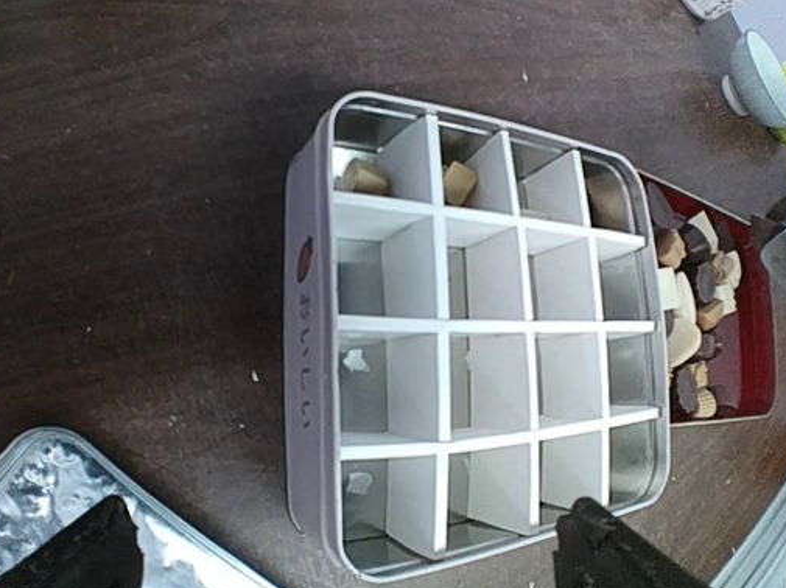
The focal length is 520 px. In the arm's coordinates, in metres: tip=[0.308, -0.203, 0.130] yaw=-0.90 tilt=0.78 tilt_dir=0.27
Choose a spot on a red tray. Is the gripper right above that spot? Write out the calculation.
Red tray: at (743, 372)
Spot straight below the gripper: (242, 466)
Error right in the image ≈ 0.410 m
Error up in the image ≈ 0.036 m
Image right, in the arm's axes = (cos(yaw), sin(yaw)) = (cos(-0.90), sin(-0.90)) = (0.622, -0.783)
Image up, in the arm's axes = (-sin(yaw), cos(yaw)) = (0.783, 0.622)
Move = error right × image right + error up × image up = 0.410 × (0.622, -0.783) + 0.036 × (0.783, 0.622) = (0.283, -0.299) m
New position = tip + move = (0.308, -0.203) + (0.283, -0.299) = (0.591, -0.502) m
Distance to move = √(0.283² + (-0.299)²) = 0.412 m
Lined up (within 0.02 m)? 0.412 ≥ 0.02, so no
